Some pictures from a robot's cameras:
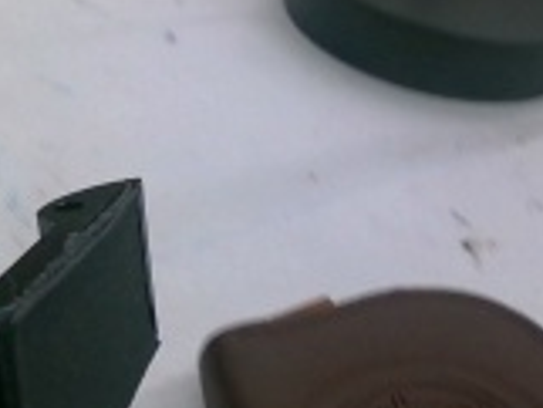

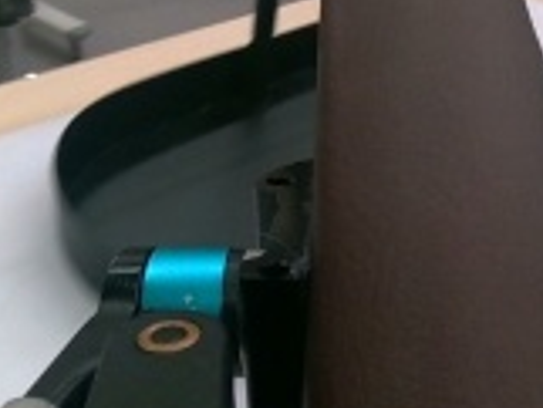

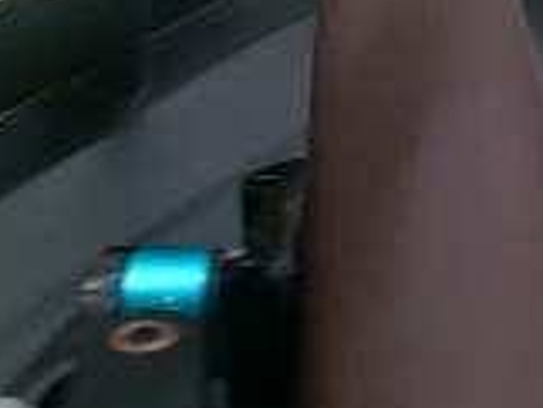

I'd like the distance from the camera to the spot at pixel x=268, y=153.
I'd estimate 0.186 meters.

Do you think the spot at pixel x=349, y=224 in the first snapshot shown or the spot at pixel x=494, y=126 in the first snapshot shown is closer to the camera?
The spot at pixel x=349, y=224 in the first snapshot shown is nearer.

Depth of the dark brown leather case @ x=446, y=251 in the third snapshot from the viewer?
It's roughly 0.070 meters from the lens.

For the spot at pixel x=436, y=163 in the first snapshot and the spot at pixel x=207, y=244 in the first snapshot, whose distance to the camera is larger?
Farther: the spot at pixel x=436, y=163 in the first snapshot

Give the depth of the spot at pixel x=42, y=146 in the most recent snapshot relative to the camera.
0.175 meters.

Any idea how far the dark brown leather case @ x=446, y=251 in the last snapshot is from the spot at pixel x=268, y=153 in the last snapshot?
Best guess: 0.118 meters.

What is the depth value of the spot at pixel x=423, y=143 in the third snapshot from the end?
Maybe 0.279 meters.

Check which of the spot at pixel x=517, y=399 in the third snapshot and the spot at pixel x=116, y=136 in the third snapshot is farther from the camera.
the spot at pixel x=116, y=136 in the third snapshot

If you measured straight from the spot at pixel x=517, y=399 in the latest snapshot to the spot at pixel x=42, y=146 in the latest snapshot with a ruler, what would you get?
Looks like 0.138 meters.

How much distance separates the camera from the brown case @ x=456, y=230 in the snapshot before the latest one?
That's 0.074 meters.

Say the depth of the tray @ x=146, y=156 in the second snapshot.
0.359 meters or so.

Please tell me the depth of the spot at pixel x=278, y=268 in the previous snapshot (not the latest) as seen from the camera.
That's 0.086 meters.

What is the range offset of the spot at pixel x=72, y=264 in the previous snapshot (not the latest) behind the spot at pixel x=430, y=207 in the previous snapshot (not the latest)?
Estimated 0.220 meters.

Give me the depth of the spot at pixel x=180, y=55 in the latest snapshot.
0.201 meters or so.

